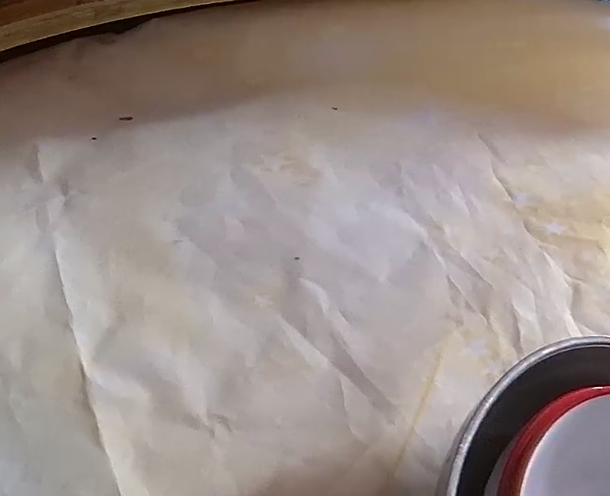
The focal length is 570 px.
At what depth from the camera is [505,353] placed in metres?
0.211

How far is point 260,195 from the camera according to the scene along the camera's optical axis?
0.237 meters

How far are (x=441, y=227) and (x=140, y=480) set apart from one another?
15.7 cm

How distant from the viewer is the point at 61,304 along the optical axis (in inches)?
7.72

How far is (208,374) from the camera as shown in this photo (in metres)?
0.190

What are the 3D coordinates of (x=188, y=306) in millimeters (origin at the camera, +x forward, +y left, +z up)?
(204, 42, -20)

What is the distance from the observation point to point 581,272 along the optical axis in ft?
0.792

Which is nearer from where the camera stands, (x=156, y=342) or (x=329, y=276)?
(x=156, y=342)

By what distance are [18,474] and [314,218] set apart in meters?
0.147

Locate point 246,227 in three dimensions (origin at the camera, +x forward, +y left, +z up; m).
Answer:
(0.227, 0.023, 0.008)

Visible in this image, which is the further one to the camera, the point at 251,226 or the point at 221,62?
the point at 221,62

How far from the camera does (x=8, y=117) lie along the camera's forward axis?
234 mm

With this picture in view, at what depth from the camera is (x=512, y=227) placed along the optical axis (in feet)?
0.818

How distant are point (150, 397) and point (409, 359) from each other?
3.65 inches

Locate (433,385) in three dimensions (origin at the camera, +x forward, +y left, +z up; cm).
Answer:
(19.9, -4.7, -4.8)

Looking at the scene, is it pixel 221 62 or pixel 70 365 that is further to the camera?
pixel 221 62

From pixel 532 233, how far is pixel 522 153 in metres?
0.053

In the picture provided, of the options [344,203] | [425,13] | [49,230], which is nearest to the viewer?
[49,230]

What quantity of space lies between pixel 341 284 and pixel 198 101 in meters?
0.114

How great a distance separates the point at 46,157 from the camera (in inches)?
9.17

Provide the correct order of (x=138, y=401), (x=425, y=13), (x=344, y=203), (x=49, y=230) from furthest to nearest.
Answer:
(x=425, y=13) > (x=344, y=203) > (x=49, y=230) > (x=138, y=401)

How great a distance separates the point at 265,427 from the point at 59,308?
8.6cm

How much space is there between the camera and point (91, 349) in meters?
0.188
